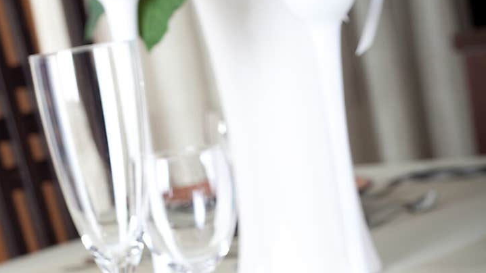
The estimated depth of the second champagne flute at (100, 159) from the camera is 981 mm.
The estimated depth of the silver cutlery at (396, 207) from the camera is 1498 mm.
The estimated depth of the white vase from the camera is 1217 mm.
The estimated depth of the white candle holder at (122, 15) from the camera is 1145 mm.
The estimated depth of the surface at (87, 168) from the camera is 984 mm.
